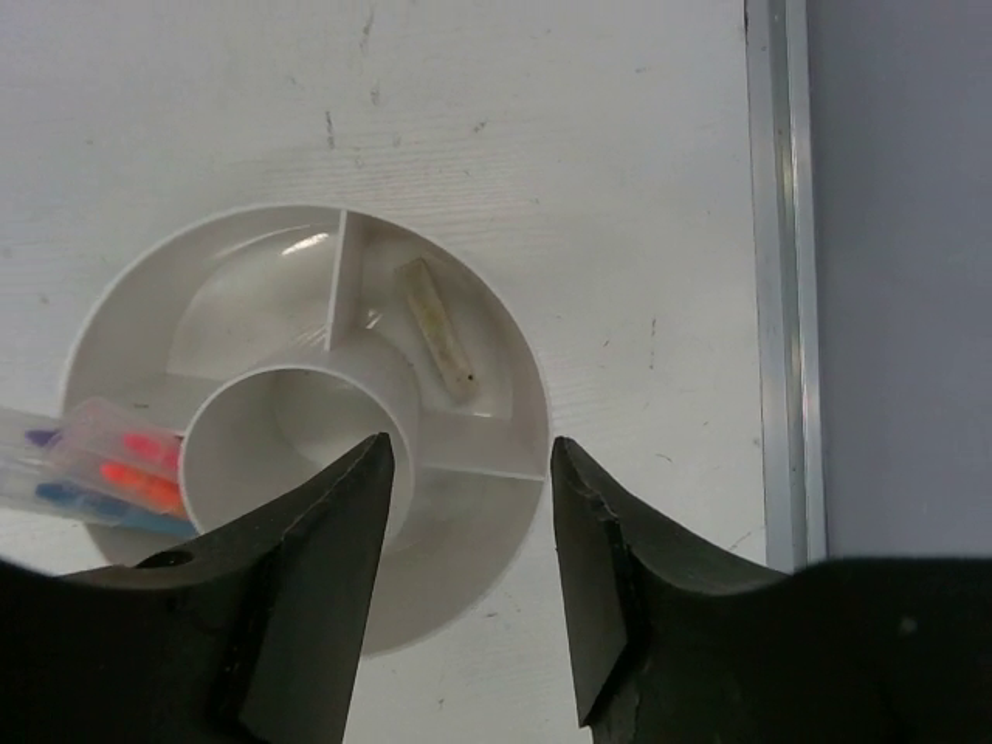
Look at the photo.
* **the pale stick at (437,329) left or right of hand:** Left
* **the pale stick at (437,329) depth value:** 0.264m
